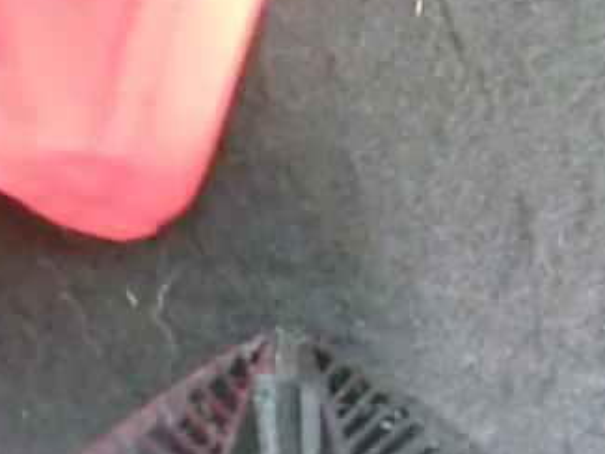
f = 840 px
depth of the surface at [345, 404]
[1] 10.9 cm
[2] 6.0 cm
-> [1]
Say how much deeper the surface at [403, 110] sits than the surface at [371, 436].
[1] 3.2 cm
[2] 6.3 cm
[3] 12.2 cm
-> [1]
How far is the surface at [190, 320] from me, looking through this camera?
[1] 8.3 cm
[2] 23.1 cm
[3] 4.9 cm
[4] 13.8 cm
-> [4]
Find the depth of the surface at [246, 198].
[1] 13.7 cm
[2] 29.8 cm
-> [1]
